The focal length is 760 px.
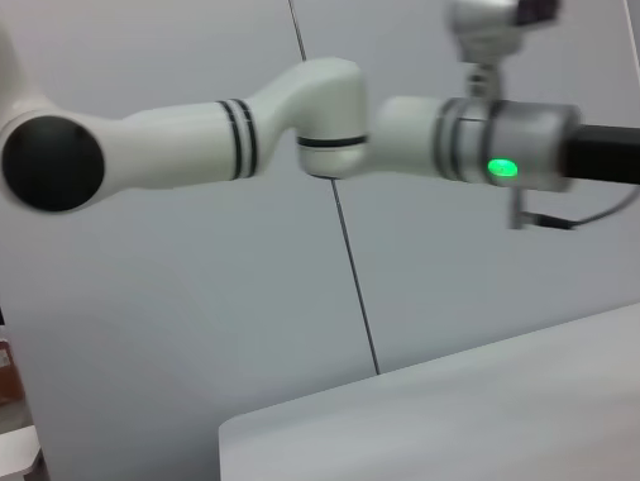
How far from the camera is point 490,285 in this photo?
3.113ft

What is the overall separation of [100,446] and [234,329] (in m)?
0.204

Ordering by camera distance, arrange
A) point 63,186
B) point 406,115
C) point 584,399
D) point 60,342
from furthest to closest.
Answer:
point 60,342
point 584,399
point 406,115
point 63,186

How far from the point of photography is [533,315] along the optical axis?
0.957 meters

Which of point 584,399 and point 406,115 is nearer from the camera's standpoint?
point 406,115

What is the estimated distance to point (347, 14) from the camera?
89.5 centimetres

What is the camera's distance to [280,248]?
91.0 cm

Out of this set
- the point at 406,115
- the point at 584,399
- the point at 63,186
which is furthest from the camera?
the point at 584,399

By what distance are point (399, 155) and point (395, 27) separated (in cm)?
35.5

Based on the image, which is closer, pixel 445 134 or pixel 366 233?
pixel 445 134

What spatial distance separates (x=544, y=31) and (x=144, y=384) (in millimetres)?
637

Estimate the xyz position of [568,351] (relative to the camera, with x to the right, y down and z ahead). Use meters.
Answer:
(0.274, 0.122, 0.841)

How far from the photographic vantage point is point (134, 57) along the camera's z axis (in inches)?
34.41

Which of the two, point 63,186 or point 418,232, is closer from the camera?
point 63,186

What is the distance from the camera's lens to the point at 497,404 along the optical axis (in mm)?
735

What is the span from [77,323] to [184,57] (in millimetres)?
328

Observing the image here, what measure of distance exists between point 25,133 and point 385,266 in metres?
0.522

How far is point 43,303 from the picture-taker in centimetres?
88.7

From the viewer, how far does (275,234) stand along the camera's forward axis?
0.908m

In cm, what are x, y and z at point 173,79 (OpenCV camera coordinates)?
(-16.7, -18.4, 88.1)

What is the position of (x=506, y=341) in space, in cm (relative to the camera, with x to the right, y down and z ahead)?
(23.0, 12.4, 94.0)

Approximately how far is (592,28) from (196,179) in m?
0.602

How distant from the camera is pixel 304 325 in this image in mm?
921
